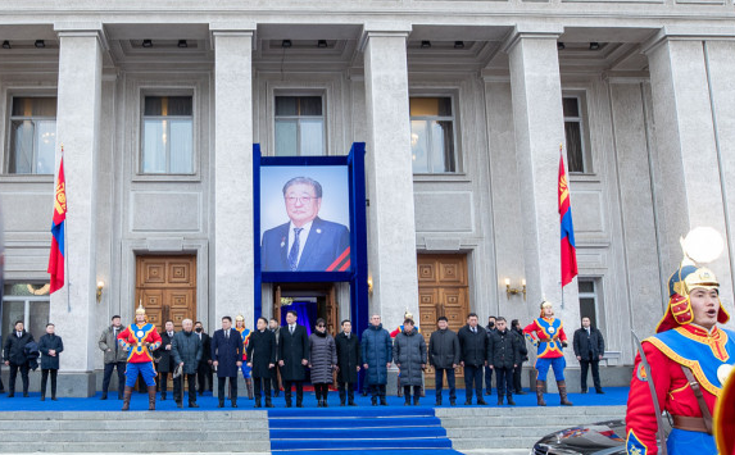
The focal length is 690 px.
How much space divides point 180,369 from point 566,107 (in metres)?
13.9

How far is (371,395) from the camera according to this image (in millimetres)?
14484

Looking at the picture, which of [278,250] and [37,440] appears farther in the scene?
[278,250]

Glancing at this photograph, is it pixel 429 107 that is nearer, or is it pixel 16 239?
pixel 16 239

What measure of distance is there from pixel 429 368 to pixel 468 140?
6.56m

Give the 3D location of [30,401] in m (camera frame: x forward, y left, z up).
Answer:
(13.57, 7.18, -3.71)

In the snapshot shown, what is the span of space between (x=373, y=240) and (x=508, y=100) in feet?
21.5

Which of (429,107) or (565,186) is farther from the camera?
(429,107)

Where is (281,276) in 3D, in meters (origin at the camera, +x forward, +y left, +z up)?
(17.19, 2.23, -1.24)

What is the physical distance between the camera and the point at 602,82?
2161cm

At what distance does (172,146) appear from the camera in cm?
1911

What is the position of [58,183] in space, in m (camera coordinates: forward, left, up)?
(13.50, 6.40, 0.91)

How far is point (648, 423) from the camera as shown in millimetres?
4210

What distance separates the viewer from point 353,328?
16706 mm

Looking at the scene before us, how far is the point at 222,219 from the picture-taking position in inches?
625

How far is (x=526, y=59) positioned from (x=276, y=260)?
25.7 ft

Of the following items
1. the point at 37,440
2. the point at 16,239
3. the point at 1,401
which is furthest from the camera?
the point at 16,239

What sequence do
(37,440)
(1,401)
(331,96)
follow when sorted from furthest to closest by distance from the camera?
(331,96)
(1,401)
(37,440)

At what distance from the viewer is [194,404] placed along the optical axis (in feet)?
45.7

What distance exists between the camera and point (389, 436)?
1201cm

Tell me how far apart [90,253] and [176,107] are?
6.11 metres

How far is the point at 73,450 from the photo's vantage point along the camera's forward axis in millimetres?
10301

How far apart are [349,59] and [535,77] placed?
4.99m
